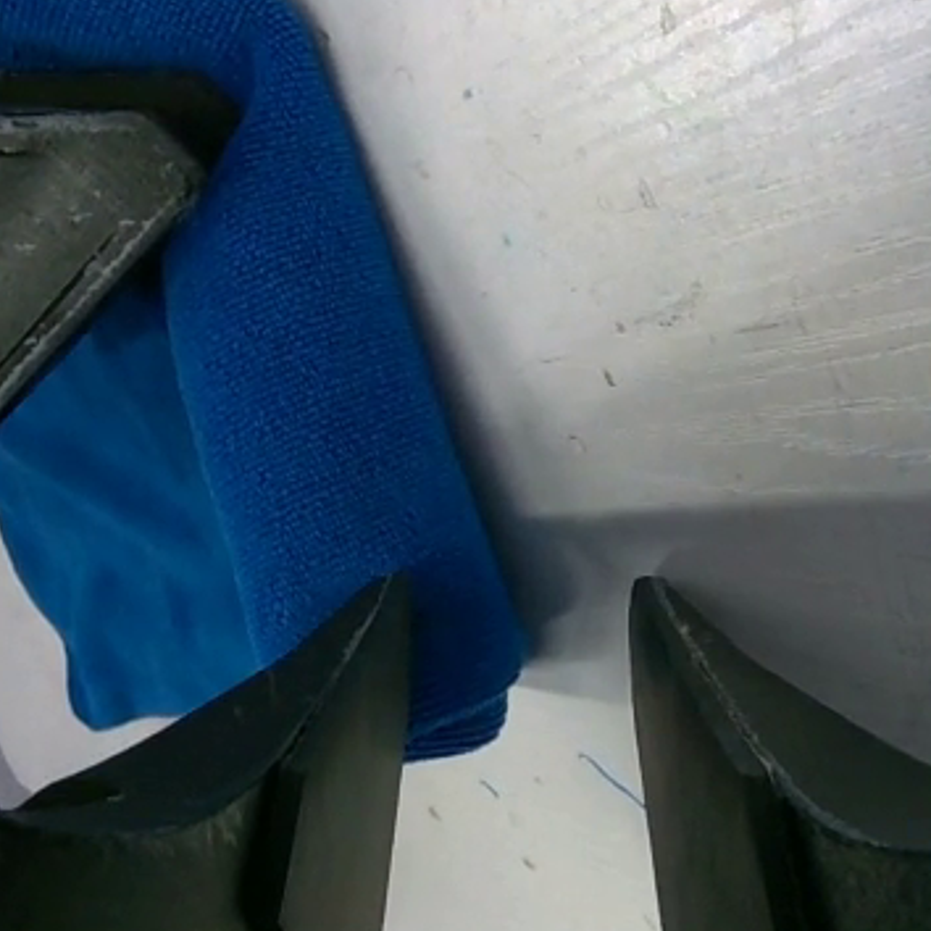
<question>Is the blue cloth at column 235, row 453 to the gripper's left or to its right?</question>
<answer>Looks like left.</answer>
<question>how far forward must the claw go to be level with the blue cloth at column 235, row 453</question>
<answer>Roughly 2.1 centimeters ahead of the tips.</answer>
